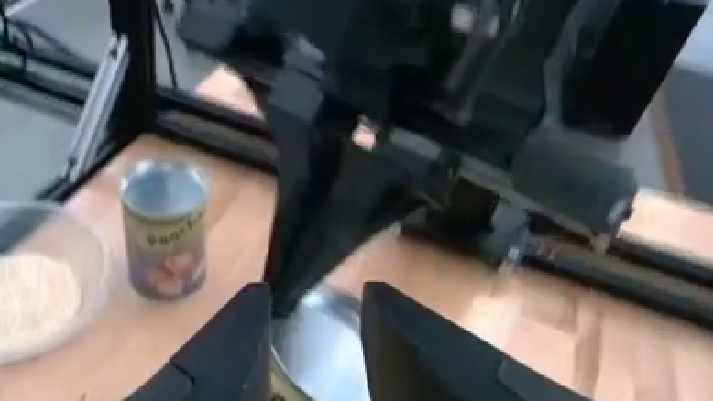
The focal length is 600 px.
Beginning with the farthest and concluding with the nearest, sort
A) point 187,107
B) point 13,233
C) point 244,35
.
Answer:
point 187,107 → point 13,233 → point 244,35

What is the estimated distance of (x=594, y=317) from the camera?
555mm

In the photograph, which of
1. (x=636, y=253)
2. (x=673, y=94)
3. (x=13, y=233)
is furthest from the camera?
(x=673, y=94)

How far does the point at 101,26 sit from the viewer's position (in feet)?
8.10

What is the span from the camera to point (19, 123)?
6.111 ft

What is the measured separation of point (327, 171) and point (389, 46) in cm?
6.5

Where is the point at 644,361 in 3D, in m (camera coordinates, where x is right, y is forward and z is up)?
(0.235, 0.528, -0.135)

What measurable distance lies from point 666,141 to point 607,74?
39.6 centimetres

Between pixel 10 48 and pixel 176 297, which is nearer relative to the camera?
pixel 176 297

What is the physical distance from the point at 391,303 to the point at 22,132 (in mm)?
2080

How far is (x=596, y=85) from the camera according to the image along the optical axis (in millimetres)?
2271

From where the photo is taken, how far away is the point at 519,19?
21.7cm

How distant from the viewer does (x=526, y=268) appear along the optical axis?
588 millimetres

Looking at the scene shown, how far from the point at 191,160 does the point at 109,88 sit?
11.1cm

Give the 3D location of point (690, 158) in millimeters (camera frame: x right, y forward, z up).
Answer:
(1197, 2361, 151)

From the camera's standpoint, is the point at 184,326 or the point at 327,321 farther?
the point at 184,326

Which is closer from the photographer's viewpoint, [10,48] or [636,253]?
[636,253]

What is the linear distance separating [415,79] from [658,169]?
2293 mm

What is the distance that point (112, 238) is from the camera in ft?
1.68

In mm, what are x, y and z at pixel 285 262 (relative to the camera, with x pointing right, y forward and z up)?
(-28, 229, -24)

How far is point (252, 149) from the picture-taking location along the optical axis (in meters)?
0.62

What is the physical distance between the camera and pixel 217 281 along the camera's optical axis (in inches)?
19.67

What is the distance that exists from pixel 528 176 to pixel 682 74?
311.0 centimetres
